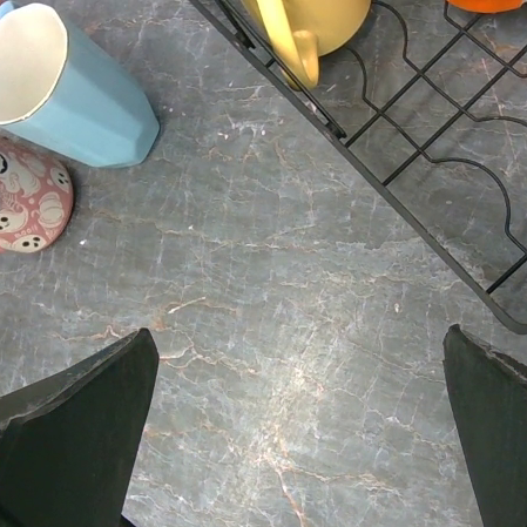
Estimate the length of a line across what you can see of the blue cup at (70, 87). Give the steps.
Actual span ~ 7.6 cm
Edge pixels: (44, 146), (91, 40)
Apparent span = sqrt((91 - 44)**2 + (146 - 40)**2) = 116 px
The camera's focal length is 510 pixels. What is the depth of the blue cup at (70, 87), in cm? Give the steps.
Distance from the camera = focal length * actual span / apparent span = 510 * 7.6 / 116 = 33.4 cm
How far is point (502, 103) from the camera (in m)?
0.318
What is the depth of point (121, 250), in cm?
40.8
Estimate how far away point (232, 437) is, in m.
0.349
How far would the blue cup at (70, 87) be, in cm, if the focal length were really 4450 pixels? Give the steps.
Distance from the camera = focal length * actual span / apparent span = 4450 * 7.6 / 116 = 291.6 cm
